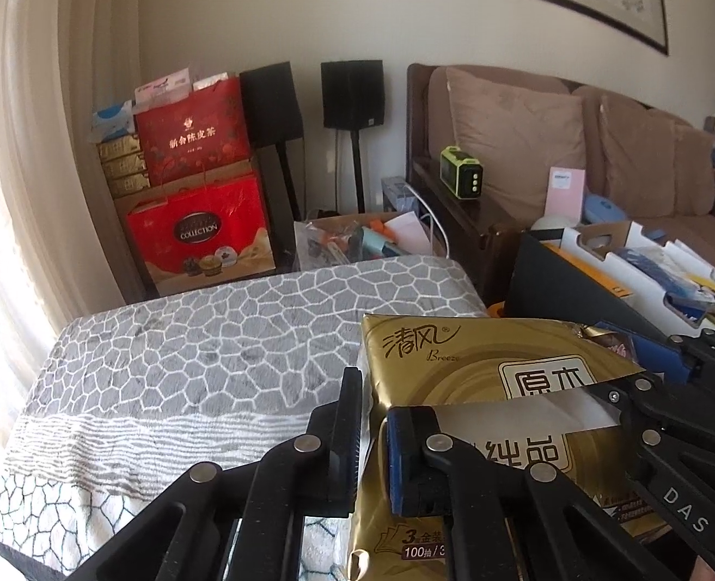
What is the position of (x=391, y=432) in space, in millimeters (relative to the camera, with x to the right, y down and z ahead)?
(9, 38, 84)

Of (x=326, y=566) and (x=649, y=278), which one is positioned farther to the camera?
(x=649, y=278)

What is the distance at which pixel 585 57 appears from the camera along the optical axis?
0.987 meters

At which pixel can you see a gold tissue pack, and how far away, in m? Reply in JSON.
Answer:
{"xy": [428, 367], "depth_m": 0.105}

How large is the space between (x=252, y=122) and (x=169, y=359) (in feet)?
2.290

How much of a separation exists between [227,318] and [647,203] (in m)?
1.553

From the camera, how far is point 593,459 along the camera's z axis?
0.289 feet

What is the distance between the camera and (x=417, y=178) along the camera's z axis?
105.4 cm

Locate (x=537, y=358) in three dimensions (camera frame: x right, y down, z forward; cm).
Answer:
(6.4, 2.4, 10.7)

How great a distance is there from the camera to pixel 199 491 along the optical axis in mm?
61

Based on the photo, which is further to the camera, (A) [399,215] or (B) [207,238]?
(A) [399,215]

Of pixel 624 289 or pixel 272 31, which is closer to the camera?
pixel 624 289

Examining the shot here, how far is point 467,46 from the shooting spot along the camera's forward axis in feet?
3.188

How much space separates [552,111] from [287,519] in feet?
4.110

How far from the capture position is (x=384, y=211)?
126.6cm

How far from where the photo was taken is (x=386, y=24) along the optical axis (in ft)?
2.978

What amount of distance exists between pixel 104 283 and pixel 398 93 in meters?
1.089

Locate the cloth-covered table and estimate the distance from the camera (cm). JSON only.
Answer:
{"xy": [209, 355], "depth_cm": 32.9}

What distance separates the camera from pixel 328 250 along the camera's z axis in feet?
2.722

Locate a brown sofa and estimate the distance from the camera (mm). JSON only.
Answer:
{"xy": [646, 159], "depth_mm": 949}
